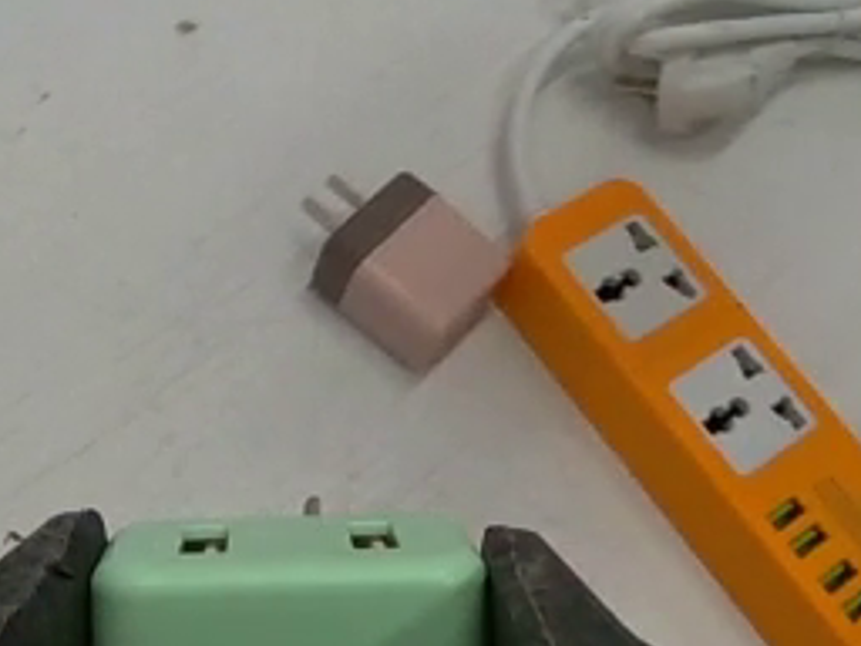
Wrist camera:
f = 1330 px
(1) 19 mm of clearance, enough for the socket at (623, 264)?
[1] Yes
[2] No
Solution: [2]
(2) In this picture, how far from the camera is the plug at (408, 264)?
[1] 191 mm
[2] 385 mm
Solution: [2]
(3) gripper aperture needed for the plug at (408, 264)?
[1] 98 mm
[2] 27 mm
[3] 14 mm
[4] 51 mm
Solution: [4]
(4) i need the depth for the orange power strip
[1] 673 mm
[2] 370 mm
Solution: [2]
(5) What is the distance between the camera and the socket at (623, 264)?
[1] 394 mm
[2] 194 mm
[3] 47 mm
[4] 95 mm
Solution: [1]
